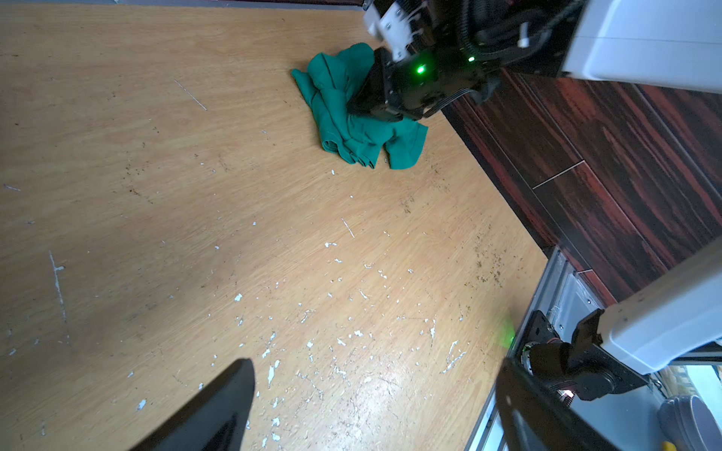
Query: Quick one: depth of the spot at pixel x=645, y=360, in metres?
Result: 0.287
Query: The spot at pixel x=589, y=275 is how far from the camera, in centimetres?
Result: 60.1
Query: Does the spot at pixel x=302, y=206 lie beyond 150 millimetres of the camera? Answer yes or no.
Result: Yes.
